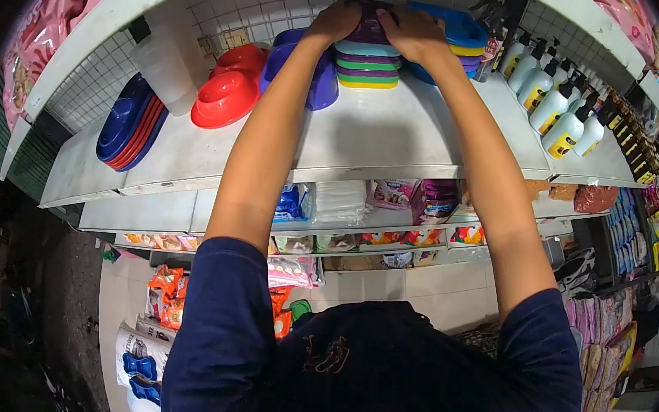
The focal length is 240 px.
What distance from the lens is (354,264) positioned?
1379mm

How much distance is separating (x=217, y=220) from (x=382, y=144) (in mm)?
256

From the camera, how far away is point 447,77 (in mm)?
244

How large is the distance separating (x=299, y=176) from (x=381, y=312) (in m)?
0.369

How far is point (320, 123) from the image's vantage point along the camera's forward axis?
14.91 inches

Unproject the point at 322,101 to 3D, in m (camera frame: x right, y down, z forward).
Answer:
(-0.013, -0.177, 0.385)

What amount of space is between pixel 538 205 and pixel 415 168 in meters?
0.644

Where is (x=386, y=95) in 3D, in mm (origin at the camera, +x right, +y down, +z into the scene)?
(102, -200, 397)

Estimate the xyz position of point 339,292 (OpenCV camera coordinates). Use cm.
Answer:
(5.6, 52.0, 139.8)

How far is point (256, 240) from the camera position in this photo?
245mm

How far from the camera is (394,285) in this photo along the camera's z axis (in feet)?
4.536

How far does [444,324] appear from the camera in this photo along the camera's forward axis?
1338 millimetres

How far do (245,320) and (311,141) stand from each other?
0.272 meters

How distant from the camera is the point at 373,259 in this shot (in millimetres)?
1374

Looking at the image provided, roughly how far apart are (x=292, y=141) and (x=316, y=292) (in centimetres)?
128.5

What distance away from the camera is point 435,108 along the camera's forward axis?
0.379 meters

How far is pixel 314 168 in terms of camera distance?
337 millimetres

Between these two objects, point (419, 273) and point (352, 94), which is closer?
point (352, 94)

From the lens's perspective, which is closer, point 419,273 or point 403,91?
point 403,91

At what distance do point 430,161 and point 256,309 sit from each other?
0.986 ft
